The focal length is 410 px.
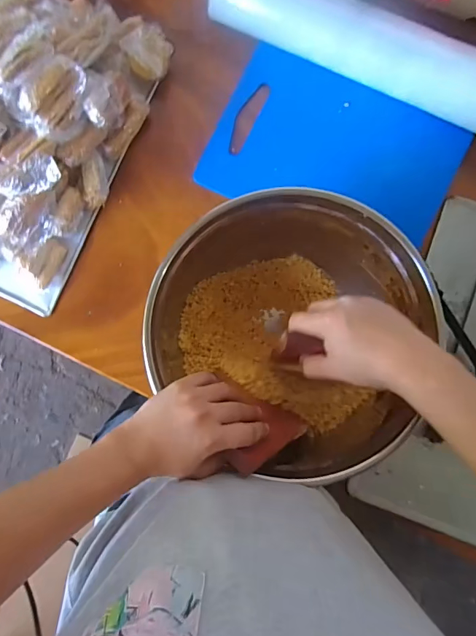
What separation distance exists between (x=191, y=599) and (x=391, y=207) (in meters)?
0.57

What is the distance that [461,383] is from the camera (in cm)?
35.3

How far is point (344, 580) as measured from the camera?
0.29 meters

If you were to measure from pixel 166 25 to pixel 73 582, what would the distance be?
0.73 meters

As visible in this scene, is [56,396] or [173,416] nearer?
[173,416]

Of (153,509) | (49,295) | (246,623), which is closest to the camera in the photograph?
(246,623)

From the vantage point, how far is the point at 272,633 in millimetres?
238

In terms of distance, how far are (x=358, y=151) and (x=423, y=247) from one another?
17.1 centimetres

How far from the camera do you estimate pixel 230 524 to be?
1.064 feet

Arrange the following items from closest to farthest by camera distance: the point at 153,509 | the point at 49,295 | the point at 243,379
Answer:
the point at 153,509 < the point at 243,379 < the point at 49,295

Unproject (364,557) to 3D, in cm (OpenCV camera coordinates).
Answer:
(9.8, 19.2, 34.7)

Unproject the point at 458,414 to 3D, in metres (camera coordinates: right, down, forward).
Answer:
(0.169, 0.075, 0.348)

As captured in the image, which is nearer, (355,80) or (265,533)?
(265,533)

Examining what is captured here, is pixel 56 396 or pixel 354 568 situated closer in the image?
pixel 354 568

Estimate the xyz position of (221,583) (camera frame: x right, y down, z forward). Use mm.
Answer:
(-13, 174, 271)

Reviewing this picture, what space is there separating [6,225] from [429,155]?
2.017 feet

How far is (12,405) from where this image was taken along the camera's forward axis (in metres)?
1.29

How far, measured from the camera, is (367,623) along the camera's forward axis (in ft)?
0.84

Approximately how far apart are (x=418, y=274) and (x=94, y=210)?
0.44 metres

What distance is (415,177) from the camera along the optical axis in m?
0.63

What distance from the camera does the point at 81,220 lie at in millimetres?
580

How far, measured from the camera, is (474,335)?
0.62 meters

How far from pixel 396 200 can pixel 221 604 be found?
570mm
